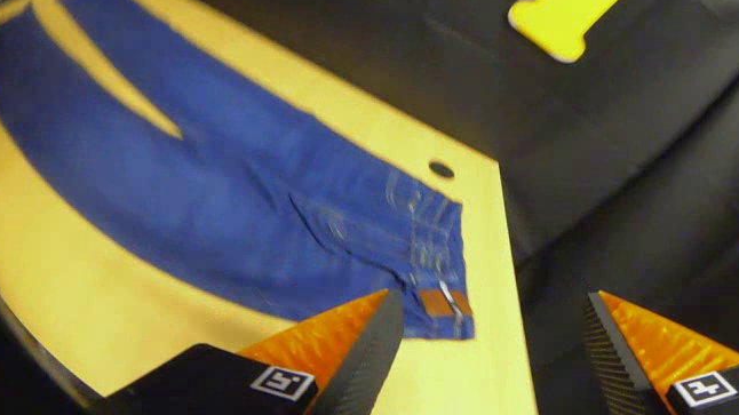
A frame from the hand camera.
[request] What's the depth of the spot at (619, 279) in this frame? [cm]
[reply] 61 cm.
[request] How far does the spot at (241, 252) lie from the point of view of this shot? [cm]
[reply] 37 cm.
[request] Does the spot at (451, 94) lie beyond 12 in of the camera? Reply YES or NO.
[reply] YES.
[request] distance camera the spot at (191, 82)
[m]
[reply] 0.51 m.
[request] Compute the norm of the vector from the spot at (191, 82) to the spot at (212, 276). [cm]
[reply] 36 cm.
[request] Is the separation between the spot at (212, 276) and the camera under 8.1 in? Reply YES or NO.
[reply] NO.
